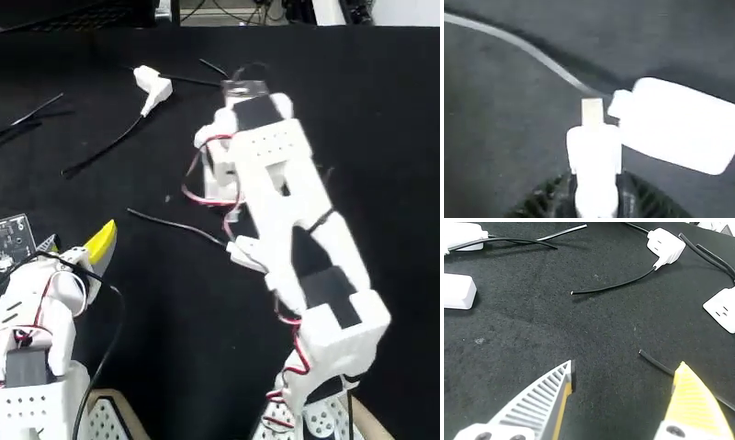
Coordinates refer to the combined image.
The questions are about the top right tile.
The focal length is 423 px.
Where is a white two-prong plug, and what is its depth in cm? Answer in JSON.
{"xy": [593, 153], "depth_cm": 11.7}
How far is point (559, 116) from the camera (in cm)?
19.8
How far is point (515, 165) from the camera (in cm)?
21.4
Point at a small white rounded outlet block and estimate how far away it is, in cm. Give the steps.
Position in the image: (684, 126)
Endpoints: (666, 162), (689, 88)
Size in the image = √((689 - 666)² + (162 - 88)²) = 77 px
True size ≈ 3.4 cm
Distance from the camera = focal length × true size / size in the image = 423 × 3.4 / 77 = 18.7 cm
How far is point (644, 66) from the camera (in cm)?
18.3
